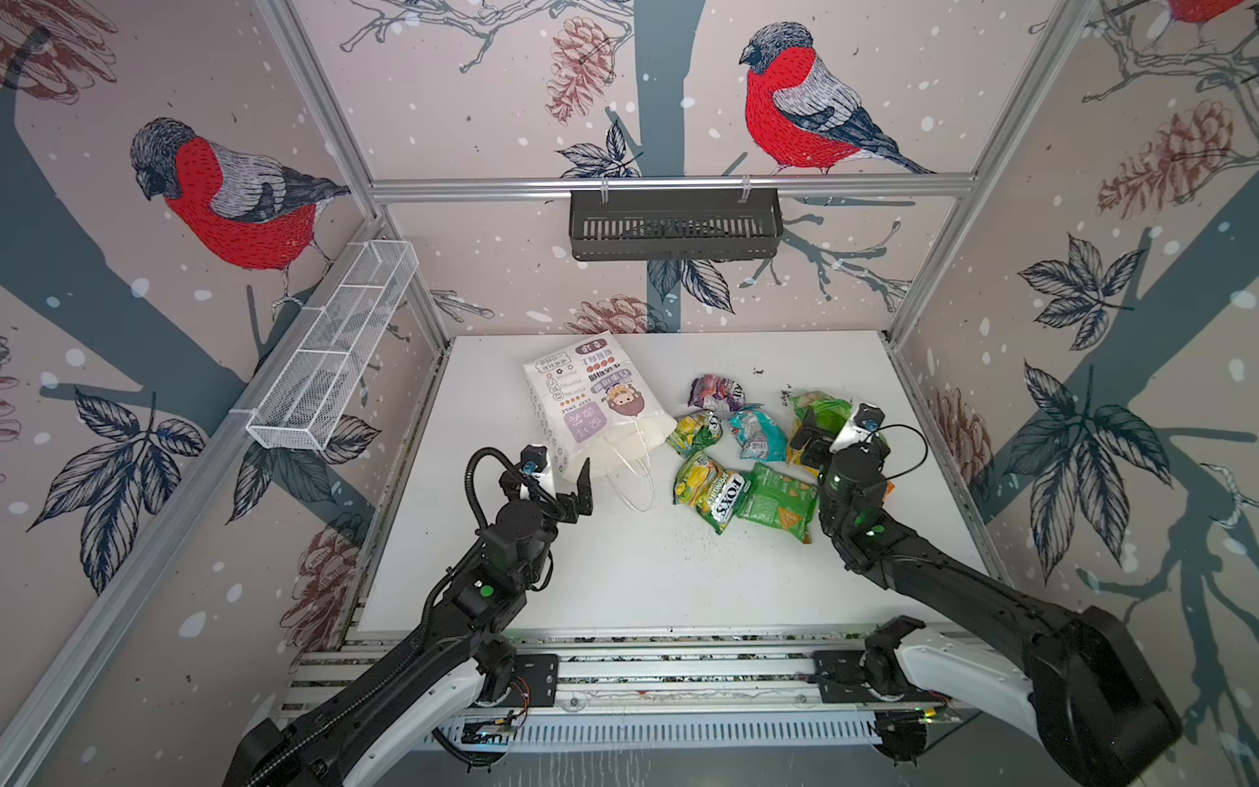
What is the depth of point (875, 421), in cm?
67.5
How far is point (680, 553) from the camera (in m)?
0.877
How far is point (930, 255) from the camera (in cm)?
107.3
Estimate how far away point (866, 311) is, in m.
1.214
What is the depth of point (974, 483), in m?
0.985
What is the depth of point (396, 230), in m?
1.013
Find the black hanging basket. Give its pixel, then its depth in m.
(600, 227), 0.950 m
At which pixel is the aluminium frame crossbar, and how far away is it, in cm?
(740, 189), 91.7 cm
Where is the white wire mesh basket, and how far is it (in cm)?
(381, 270), 93.3 cm
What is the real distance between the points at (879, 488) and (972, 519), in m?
0.542
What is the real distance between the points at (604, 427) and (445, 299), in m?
0.576
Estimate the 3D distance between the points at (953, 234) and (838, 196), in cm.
26.1
